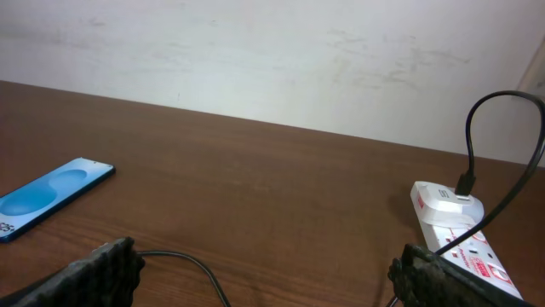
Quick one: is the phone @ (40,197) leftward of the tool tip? yes
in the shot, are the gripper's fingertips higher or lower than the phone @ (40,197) lower
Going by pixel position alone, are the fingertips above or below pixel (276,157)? below
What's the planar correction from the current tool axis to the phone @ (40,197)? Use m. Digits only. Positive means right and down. -0.293, 0.125
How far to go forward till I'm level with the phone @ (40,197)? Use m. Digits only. 0.219
